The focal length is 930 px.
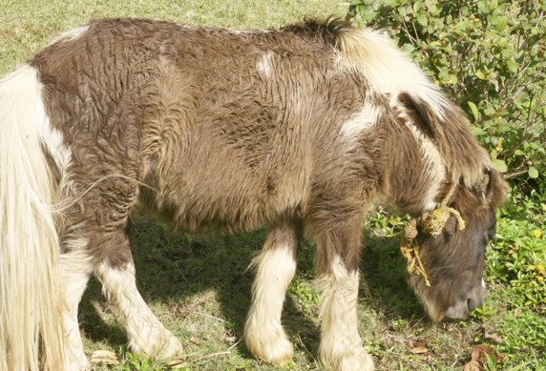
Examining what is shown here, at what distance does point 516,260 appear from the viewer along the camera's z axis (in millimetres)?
5664

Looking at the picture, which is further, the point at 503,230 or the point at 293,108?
the point at 503,230

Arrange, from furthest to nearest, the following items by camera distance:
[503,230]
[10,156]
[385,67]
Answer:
[503,230] > [385,67] > [10,156]

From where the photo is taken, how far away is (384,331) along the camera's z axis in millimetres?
5380

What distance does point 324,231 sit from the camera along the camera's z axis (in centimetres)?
464

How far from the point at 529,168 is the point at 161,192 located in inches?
108

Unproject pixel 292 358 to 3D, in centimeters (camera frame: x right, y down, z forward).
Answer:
(10, 91, 501)

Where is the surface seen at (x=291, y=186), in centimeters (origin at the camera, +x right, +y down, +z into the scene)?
(9, 0, 458)

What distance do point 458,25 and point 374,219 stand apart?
1.39 metres

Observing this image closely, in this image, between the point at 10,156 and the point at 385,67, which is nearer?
the point at 10,156

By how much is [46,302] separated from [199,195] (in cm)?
86

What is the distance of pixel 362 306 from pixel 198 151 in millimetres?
1715

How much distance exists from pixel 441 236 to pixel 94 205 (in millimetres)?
1834

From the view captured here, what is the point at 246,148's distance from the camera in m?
4.41

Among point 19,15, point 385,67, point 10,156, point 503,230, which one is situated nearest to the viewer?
point 10,156

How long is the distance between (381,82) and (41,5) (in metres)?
5.46

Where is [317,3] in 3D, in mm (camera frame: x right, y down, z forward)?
(462, -1898, 9664)

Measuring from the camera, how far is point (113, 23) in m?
4.41

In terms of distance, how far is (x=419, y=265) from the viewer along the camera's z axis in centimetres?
502

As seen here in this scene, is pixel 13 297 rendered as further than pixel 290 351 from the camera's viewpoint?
No

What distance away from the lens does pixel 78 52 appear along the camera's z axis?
423 centimetres

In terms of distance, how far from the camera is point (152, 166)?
435cm

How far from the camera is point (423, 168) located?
472 cm
